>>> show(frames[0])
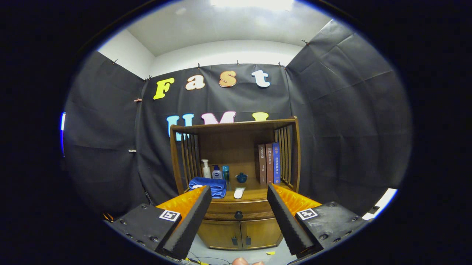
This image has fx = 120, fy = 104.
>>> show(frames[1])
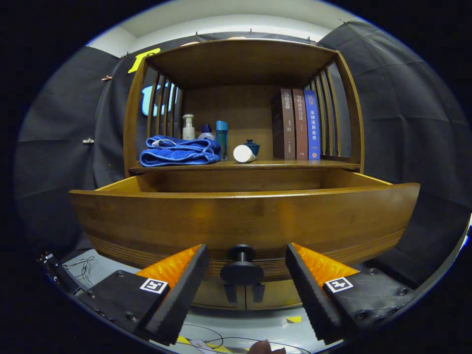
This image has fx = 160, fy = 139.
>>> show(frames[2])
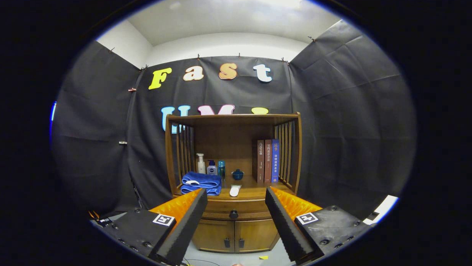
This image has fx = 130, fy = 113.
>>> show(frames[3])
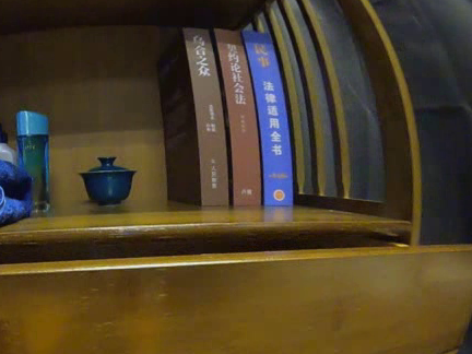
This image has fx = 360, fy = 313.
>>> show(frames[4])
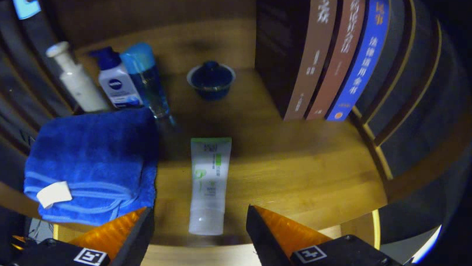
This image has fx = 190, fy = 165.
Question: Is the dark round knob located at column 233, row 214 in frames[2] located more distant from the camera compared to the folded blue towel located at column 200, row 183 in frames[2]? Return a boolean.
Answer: False

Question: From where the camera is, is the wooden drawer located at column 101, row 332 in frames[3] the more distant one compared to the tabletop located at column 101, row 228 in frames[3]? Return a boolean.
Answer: False

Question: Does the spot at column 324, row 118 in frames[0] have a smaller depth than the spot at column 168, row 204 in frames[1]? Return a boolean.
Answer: False

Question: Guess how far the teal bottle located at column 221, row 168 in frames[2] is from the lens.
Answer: About 65.9 centimetres.

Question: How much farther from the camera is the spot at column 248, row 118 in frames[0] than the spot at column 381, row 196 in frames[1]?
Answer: 105.7 centimetres.

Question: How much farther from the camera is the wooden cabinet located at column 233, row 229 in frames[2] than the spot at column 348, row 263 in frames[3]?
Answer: 24.1 centimetres.

